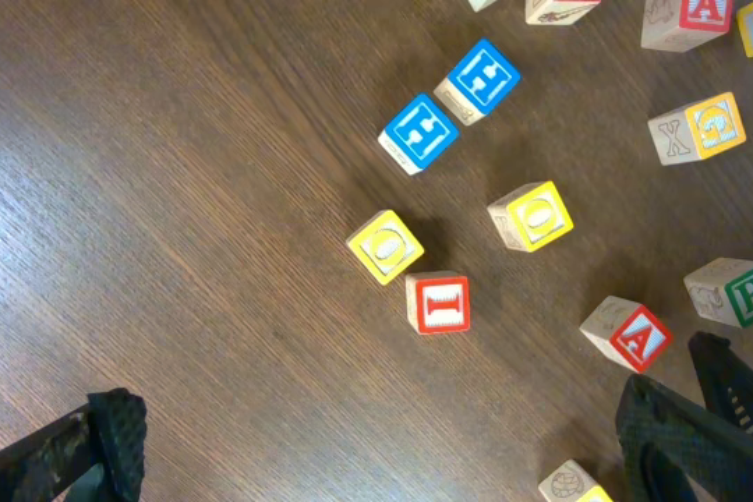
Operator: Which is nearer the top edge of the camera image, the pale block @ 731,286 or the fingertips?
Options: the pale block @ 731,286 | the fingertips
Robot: the pale block @ 731,286
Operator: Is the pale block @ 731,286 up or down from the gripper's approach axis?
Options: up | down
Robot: down
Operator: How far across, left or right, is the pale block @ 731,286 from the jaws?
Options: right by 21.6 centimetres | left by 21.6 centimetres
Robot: right by 21.6 centimetres
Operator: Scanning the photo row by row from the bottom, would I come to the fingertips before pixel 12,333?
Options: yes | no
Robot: yes
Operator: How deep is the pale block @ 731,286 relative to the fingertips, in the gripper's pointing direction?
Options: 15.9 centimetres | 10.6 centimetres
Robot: 15.9 centimetres
